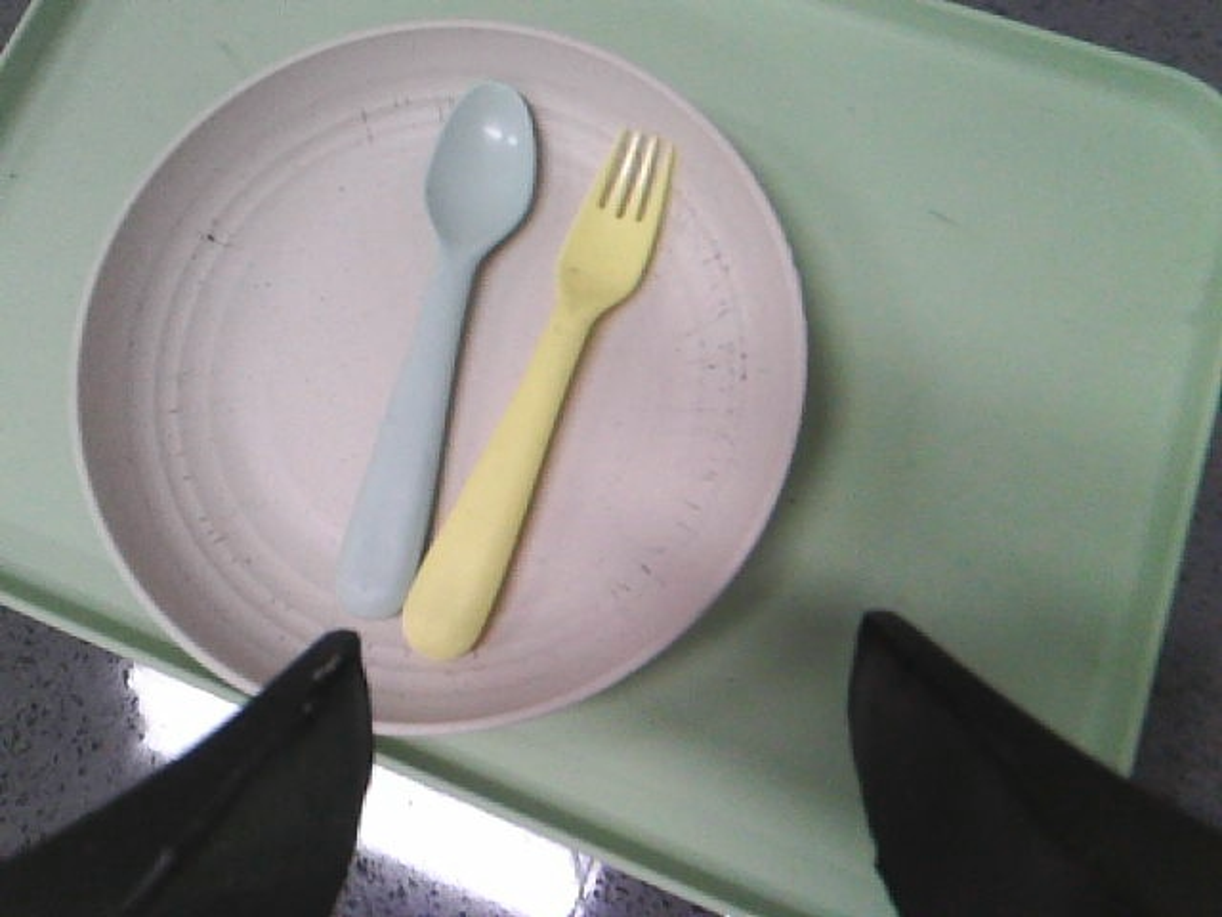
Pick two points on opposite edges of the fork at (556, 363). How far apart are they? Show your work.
Actual size ≈ 16.2 cm
Edges: (427, 656), (657, 138)
Size in pixels = √((657 - 427)² + (656 - 138)²) = 567 px
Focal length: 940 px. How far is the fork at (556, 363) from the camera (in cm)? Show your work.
Depth = focal length × actual size / size in pixels = 940 × 16.2 / 567 = 26.9 cm
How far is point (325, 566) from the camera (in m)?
0.264
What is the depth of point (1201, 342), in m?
0.270
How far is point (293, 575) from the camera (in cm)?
26.3
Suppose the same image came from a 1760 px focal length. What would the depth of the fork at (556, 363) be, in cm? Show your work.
Depth = focal length × actual size / size in pixels = 1760 × 16.2 / 567 = 50.3 cm
